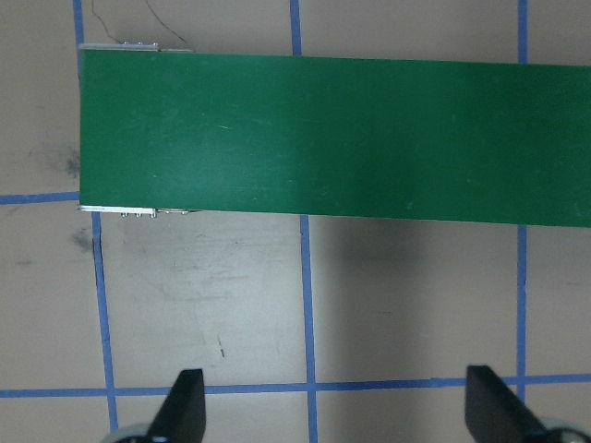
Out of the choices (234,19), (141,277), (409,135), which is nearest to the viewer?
(409,135)

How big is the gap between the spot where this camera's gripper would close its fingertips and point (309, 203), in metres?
0.267

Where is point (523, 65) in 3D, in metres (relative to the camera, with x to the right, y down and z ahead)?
(0.210, -0.146, 0.400)

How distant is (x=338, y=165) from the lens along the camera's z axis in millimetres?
414

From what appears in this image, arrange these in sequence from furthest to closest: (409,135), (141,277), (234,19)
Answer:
1. (141,277)
2. (234,19)
3. (409,135)

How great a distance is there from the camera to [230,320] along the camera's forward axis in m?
0.503

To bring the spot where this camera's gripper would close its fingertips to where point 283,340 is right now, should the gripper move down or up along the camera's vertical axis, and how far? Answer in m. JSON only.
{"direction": "down", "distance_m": 0.082}

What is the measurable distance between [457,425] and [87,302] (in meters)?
0.462

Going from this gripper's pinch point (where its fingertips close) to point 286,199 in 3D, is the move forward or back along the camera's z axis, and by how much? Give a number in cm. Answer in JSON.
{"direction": "forward", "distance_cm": 25.7}

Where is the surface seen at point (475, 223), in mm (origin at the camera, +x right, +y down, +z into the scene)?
(197, 3, 479)

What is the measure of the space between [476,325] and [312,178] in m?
0.260

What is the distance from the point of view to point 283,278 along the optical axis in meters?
0.495

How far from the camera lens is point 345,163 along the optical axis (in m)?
0.414

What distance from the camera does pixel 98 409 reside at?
0.520 m

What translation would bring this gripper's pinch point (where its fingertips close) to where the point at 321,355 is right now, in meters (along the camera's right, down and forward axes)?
(0.014, 0.100, 0.340)

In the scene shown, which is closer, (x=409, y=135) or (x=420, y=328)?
(x=409, y=135)

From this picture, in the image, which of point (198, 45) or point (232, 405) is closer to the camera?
point (198, 45)

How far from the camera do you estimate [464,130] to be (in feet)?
1.336

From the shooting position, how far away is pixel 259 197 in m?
0.418

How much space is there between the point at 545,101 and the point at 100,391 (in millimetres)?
584

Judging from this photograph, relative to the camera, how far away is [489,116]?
0.405 meters

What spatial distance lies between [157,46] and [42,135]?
7.66 inches

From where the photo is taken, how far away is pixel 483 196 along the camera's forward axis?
0.408m

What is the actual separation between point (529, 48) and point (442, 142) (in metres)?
0.166

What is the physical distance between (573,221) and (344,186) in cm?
22.1

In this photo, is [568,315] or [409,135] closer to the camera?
[409,135]

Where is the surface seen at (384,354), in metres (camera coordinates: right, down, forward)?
(0.099, 0.156, 0.497)
